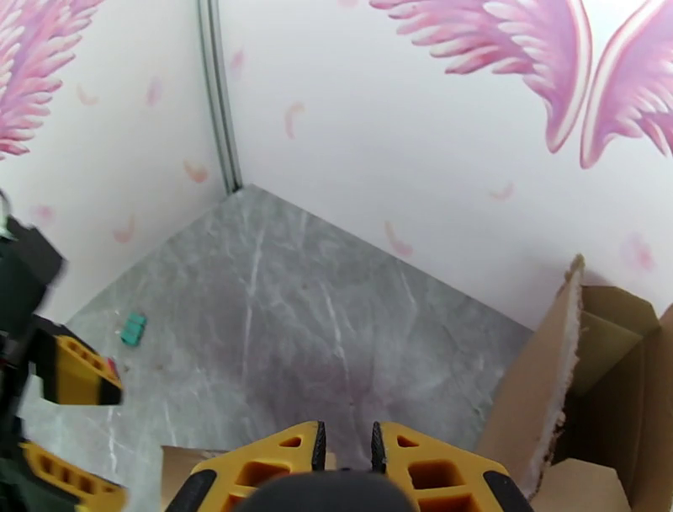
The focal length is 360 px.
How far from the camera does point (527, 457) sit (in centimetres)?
17.5

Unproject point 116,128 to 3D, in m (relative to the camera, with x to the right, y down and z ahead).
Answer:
(-0.398, -0.222, 0.478)

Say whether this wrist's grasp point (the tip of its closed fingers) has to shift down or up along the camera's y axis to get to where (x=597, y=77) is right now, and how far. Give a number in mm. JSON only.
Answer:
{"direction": "up", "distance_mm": 229}

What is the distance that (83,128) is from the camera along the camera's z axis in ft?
1.39

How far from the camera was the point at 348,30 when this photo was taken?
39.3 cm

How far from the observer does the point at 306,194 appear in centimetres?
63.8

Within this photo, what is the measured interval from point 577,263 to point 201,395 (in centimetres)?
44.7

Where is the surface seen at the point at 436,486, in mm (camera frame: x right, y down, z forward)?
(21, 54, 69)

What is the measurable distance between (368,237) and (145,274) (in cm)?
39.6

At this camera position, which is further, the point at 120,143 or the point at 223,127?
the point at 223,127

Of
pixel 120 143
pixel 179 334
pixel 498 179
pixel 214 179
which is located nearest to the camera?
pixel 498 179

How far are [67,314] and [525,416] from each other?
0.74 metres

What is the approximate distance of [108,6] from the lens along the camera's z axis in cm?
33.8

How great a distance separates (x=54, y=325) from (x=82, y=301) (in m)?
0.47

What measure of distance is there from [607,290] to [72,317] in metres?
0.76

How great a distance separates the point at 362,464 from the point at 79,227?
1.937 feet

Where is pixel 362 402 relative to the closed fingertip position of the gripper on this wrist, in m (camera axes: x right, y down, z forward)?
(0.016, 0.126, 0.316)

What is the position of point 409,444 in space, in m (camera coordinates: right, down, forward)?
(0.015, 0.045, 0.076)

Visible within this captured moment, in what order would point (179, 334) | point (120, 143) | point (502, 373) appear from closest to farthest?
point (502, 373) → point (179, 334) → point (120, 143)

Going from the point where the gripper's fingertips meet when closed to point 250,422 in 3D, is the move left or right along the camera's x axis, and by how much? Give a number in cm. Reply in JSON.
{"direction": "left", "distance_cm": 11.9}

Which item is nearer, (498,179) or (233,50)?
(498,179)

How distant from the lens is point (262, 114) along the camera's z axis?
0.59 m

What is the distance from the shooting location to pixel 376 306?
20.09 inches

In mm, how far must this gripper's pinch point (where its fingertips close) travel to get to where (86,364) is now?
209

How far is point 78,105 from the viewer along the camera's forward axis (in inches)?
15.60

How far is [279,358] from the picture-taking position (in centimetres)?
44.7

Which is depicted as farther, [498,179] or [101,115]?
[101,115]
